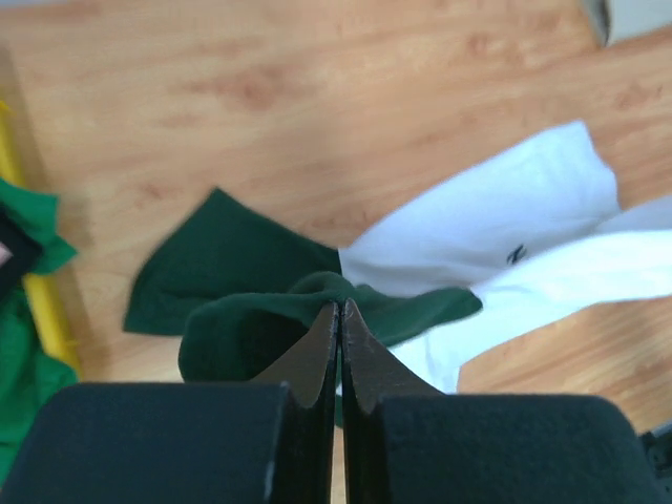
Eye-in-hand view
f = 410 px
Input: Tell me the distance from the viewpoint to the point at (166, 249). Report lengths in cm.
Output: 43.7
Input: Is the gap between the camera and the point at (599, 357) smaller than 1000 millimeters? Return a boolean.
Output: True
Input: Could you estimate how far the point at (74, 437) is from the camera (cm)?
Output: 3.1
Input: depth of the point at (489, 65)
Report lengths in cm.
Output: 54.2
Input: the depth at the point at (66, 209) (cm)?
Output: 42.4
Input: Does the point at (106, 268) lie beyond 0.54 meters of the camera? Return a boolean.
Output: False
